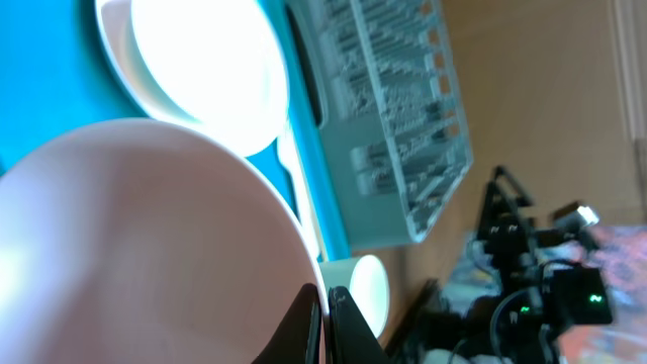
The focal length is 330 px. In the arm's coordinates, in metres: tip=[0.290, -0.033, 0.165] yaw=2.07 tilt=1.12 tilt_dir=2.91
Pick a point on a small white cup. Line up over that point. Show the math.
Small white cup: pixel (358, 273)
Where the gripper would land: (77, 284)
Error right in the picture ≈ 0.188 m
Error up in the picture ≈ 0.010 m
Picture right, in the arm's axes = (cos(yaw), sin(yaw)) = (cos(2.07), sin(2.07)) = (-0.479, 0.878)
Picture up, in the arm's axes = (-sin(yaw), cos(yaw)) = (-0.878, -0.479)
Move = error right × picture right + error up × picture up = 0.188 × (-0.479, 0.878) + 0.010 × (-0.878, -0.479) = (-0.099, 0.160) m
New position = tip + move = (0.290, -0.033) + (-0.099, 0.160) = (0.191, 0.127) m
Distance to move = √((-0.099)² + 0.160²) = 0.188 m
Already lined up (within 0.02 m)? 0.188 ≥ 0.02, so no
